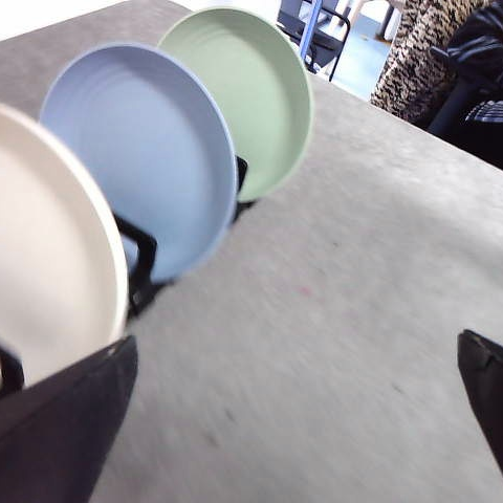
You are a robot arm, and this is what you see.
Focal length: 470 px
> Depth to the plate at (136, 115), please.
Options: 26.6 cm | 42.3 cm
42.3 cm
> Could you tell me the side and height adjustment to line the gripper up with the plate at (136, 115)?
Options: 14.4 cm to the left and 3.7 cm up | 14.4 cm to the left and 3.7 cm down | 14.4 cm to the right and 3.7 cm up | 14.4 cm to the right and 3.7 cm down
14.4 cm to the left and 3.7 cm up
